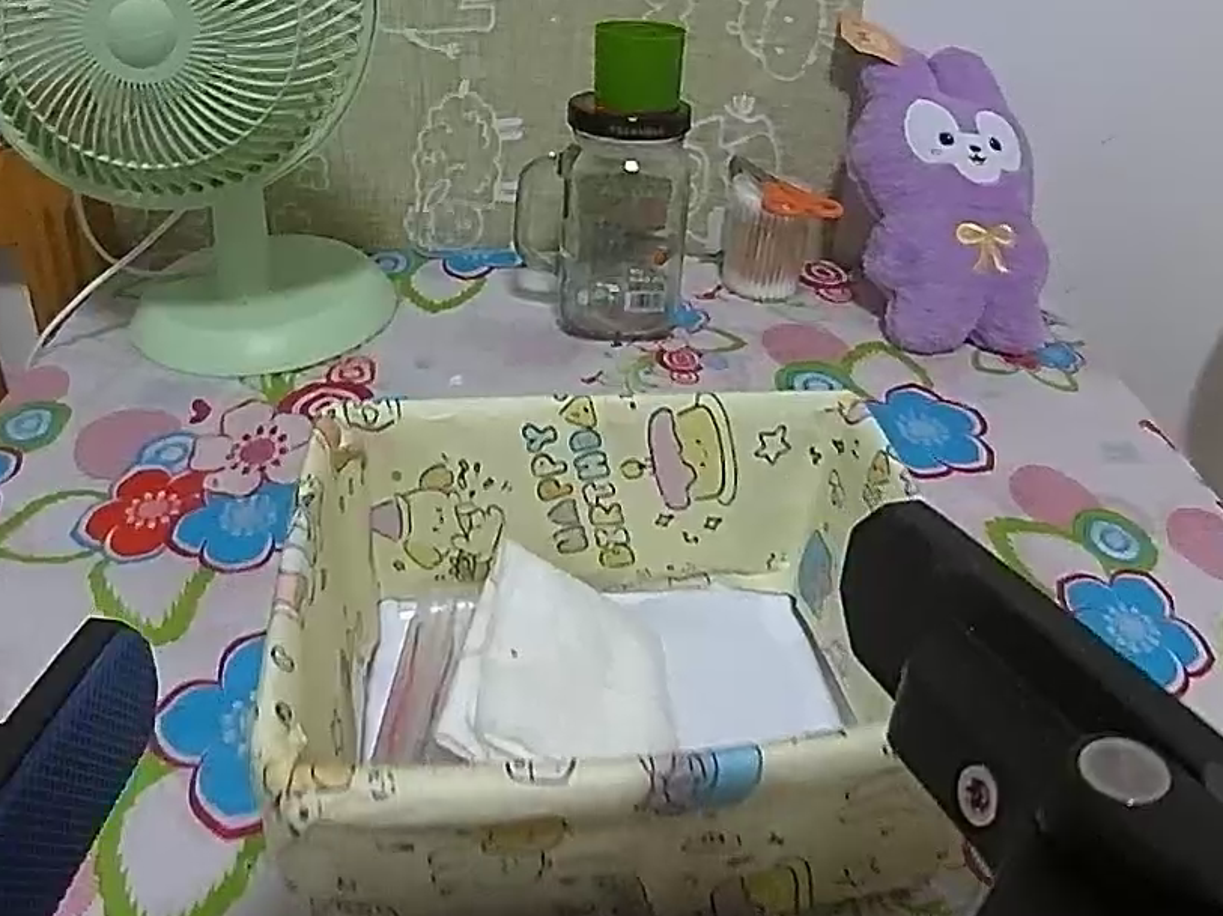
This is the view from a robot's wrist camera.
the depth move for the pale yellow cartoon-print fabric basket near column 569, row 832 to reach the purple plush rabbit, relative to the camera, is farther
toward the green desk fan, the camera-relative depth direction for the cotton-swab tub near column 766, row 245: closer
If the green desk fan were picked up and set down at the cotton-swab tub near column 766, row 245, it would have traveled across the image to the right.
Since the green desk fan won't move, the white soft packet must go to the left in the image to meet it.
